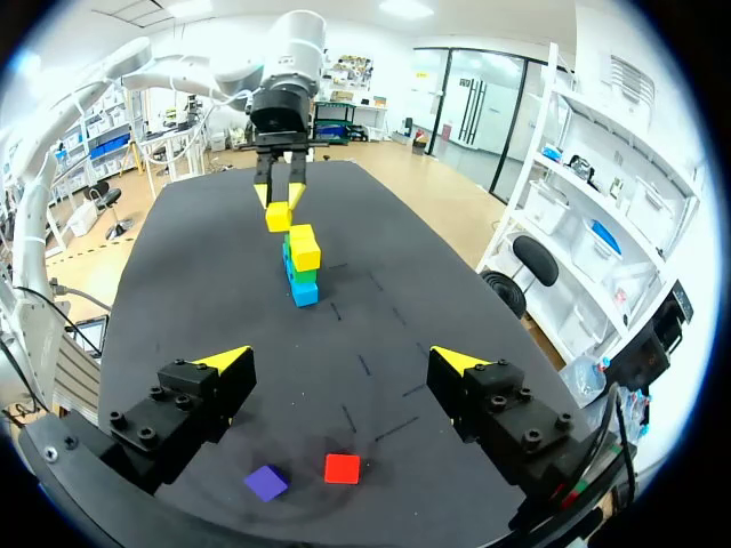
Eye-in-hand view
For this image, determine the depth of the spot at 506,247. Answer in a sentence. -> Relative to the camera, the spot at 506,247 sits at a depth of 136.9 centimeters.
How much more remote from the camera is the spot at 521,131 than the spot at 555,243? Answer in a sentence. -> Taking the spot at 555,243 as the reference, the spot at 521,131 is farther away by 137.4 centimeters.
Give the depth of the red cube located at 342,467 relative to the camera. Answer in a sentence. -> The distance from the camera to the red cube located at 342,467 is 16.2 centimeters.
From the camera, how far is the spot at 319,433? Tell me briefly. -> The spot at 319,433 sits 21.0 centimeters from the camera.
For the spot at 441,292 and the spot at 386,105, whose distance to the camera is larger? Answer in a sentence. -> For the spot at 441,292 versus the spot at 386,105, the deeper object is the spot at 386,105.
